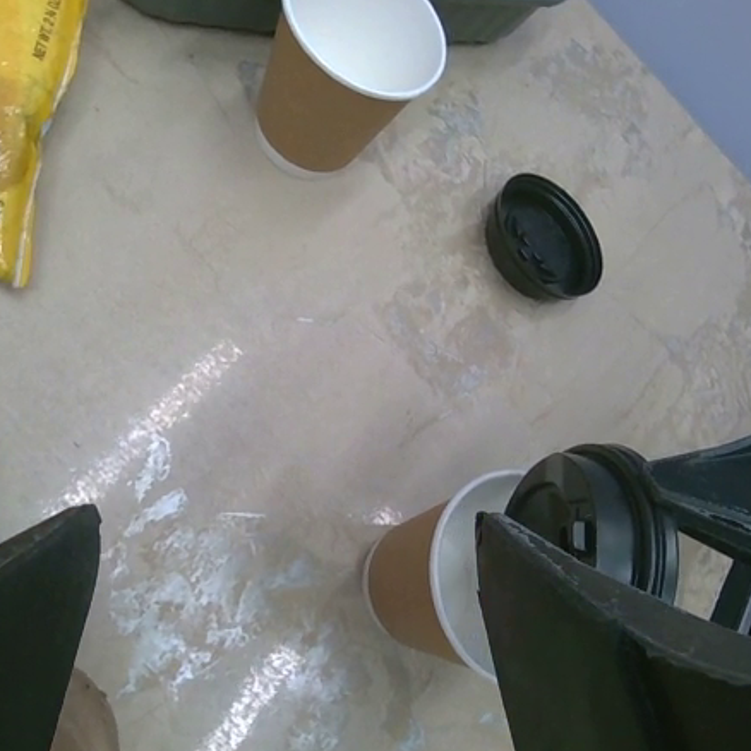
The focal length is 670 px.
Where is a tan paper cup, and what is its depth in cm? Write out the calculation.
Location: (354, 59)
Edge pixels: (263, 88), (429, 88)
Size in the image = 429 - 263 = 166 px
True size ~ 8.9 cm
Distance = focal length * true size / size in the image = 670 * 8.9 / 166 = 35.9 cm
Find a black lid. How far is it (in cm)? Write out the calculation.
Location: (540, 237)
Edge pixels: (510, 179), (570, 298)
Size in the image = sqrt((570 - 510)**2 + (298 - 179)**2) = 133 px
True size ~ 8.8 cm
Distance = focal length * true size / size in the image = 670 * 8.8 / 133 = 44.3 cm
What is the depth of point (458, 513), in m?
0.278
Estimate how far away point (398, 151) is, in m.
0.434
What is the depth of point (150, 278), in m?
0.346
